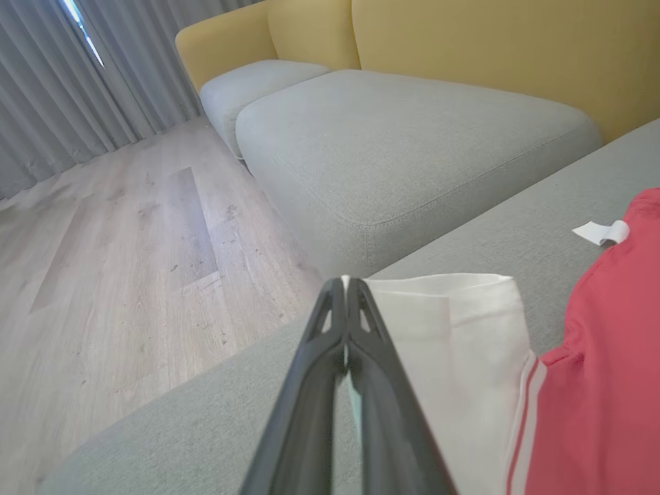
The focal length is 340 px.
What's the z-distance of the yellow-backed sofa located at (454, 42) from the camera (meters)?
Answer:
0.91 m.
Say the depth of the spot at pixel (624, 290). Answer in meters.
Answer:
0.23 m.
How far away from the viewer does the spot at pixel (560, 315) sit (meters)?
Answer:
0.25 m.
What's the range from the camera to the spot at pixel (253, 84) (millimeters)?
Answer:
1566 mm.
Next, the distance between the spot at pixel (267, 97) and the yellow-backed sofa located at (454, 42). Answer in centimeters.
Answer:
68 cm.
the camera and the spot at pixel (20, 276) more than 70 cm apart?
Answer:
Yes.
